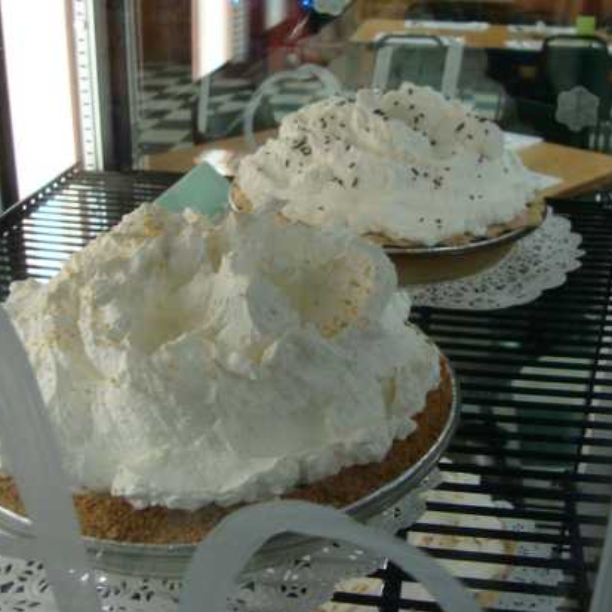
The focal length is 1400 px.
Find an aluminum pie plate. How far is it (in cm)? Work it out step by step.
Location: (448, 249)
Edge pixels: (228, 205), (537, 228)
Apparent size = √((537 − 228)² + (228 − 205)²) = 310 px
Actual size ≈ 21.9 cm
Depth = focal length × actual size ÷ apparent size = 1400 × 21.9 ÷ 310 = 98.9 cm
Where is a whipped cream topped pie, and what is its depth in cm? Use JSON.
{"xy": [211, 374], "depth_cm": 67.6}
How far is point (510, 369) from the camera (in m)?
0.871
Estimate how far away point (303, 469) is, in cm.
67.5
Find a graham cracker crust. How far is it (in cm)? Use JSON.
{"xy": [205, 519], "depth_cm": 65.0}
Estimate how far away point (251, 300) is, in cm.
69.0
